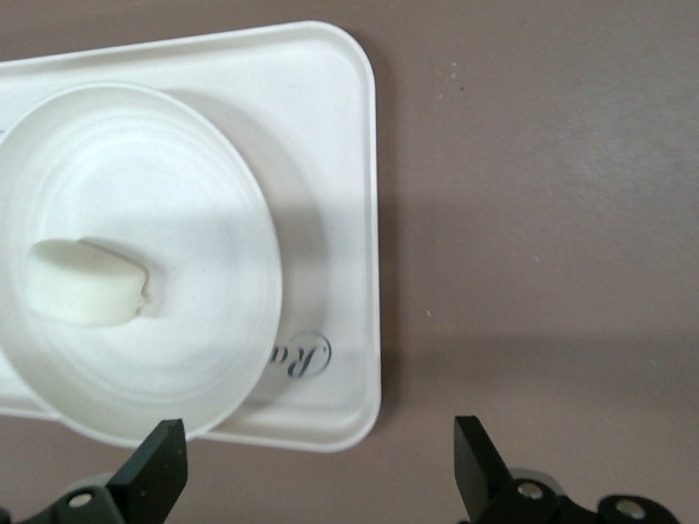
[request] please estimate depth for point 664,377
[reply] 212 millimeters, roughly.
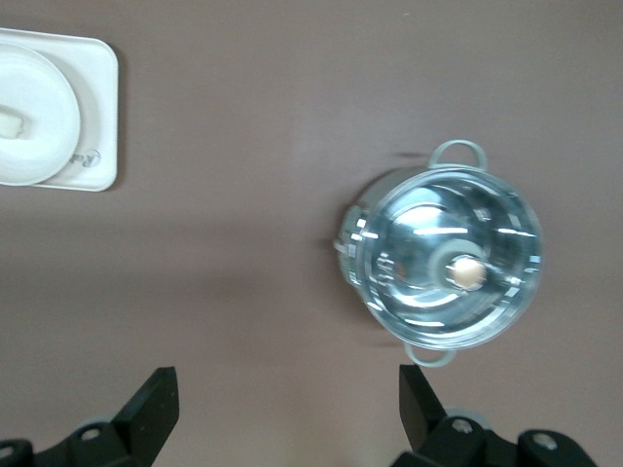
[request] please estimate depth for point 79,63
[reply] 552 millimeters, roughly.
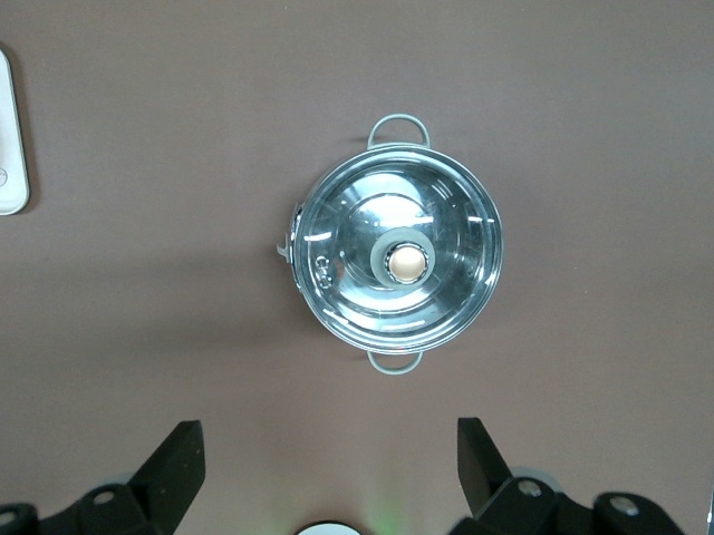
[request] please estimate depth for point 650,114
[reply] 613 millimeters, roughly.
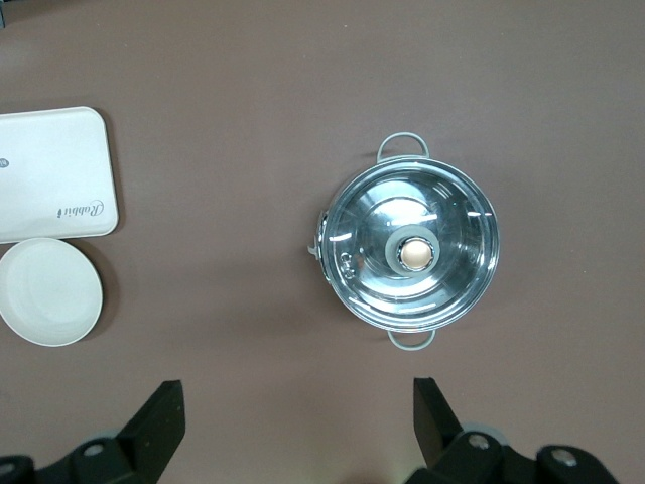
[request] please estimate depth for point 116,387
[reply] 729 millimeters, roughly.
